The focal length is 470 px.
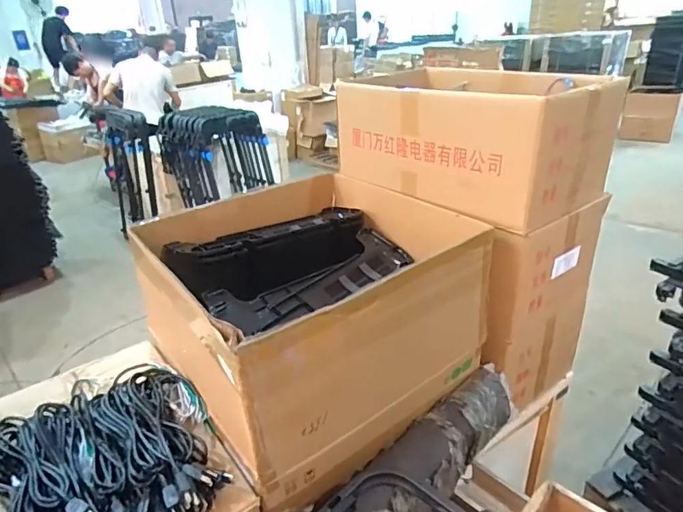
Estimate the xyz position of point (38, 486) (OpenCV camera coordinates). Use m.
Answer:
(-0.476, 0.362, 0.720)

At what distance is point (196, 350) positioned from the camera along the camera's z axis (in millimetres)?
875

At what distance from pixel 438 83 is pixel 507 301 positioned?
675 millimetres

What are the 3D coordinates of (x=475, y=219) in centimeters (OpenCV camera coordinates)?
(27.2, -7.4, 97.8)

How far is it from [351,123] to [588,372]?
6.418 feet

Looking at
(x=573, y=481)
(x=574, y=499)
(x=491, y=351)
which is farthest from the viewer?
(x=573, y=481)

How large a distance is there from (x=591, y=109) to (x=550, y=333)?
20.33 inches

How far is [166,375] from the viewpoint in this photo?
0.941 metres

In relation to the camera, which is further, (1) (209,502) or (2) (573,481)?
(2) (573,481)

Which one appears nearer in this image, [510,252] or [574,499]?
[574,499]

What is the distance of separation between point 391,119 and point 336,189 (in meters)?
0.287

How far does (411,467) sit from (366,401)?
0.152 meters

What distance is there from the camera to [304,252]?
1.082 metres

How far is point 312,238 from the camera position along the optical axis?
1.085 metres

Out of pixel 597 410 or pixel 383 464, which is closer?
pixel 383 464

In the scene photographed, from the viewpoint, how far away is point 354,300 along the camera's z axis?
732 millimetres

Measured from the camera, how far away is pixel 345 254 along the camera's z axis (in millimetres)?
1122

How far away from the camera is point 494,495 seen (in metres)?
1.054

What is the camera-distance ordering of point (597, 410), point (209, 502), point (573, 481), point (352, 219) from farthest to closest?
point (597, 410), point (573, 481), point (352, 219), point (209, 502)

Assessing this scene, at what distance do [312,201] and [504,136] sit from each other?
0.551m

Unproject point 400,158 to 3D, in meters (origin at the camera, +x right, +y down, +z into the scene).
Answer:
(0.134, -0.224, 1.083)

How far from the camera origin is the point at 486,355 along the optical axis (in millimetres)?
1061

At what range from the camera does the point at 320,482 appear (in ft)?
2.662
